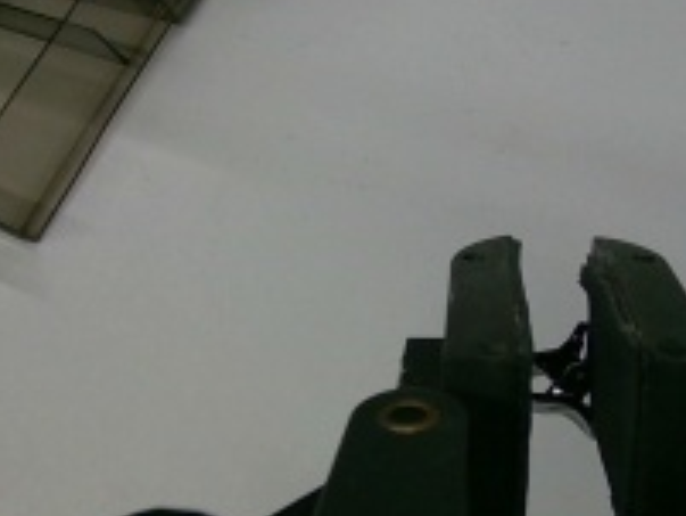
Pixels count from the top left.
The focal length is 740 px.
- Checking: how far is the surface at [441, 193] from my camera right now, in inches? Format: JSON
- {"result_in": 8.0}
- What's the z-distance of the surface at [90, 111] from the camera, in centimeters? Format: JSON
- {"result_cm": 26.0}
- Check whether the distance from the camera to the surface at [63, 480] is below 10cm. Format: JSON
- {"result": false}
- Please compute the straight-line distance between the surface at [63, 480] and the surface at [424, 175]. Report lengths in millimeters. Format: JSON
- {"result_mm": 124}
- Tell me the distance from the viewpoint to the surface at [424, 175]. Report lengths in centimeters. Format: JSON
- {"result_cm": 20.8}
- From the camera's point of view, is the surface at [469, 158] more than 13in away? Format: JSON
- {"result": false}
